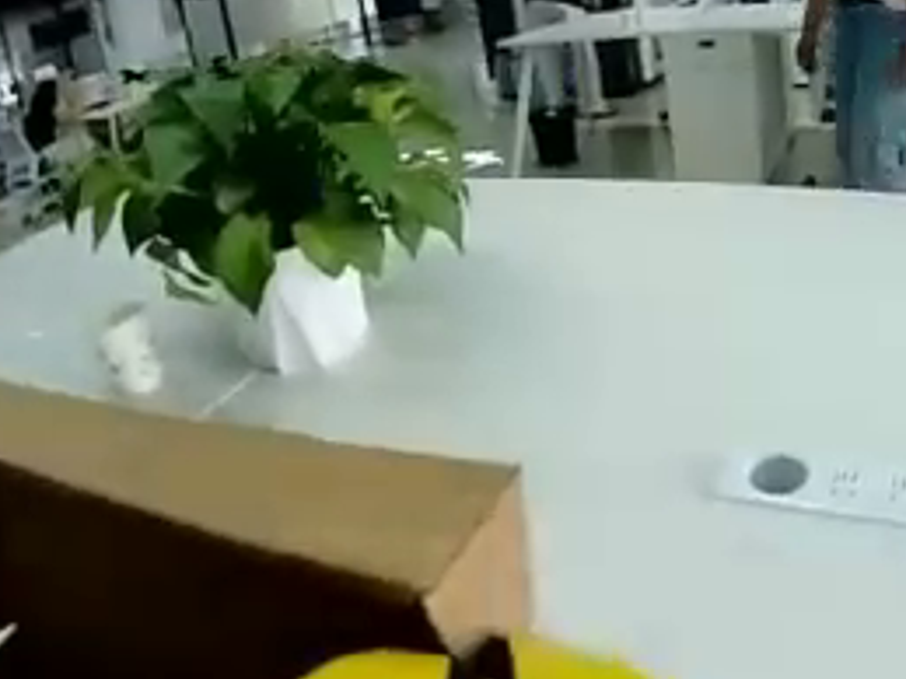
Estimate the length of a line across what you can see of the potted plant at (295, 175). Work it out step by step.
Physical span ~ 28.4 cm
Edges: (176, 295), (396, 75)
Apparent span = sqrt((396 - 176)**2 + (295 - 75)**2) = 311 px
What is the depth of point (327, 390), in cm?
66.0
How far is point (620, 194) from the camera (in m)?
1.026
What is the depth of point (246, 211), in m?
0.585
